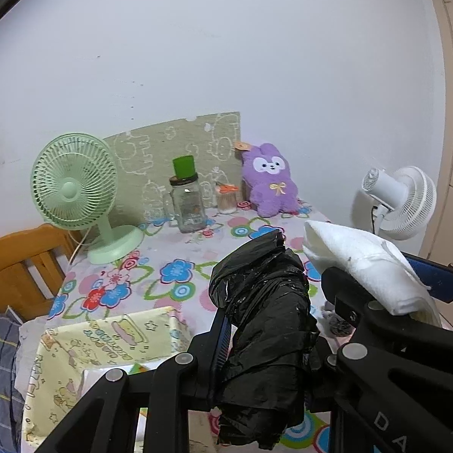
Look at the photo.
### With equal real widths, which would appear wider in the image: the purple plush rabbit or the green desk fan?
the green desk fan

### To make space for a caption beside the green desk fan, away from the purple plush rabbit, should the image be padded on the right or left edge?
left

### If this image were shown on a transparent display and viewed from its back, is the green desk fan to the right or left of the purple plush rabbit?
right

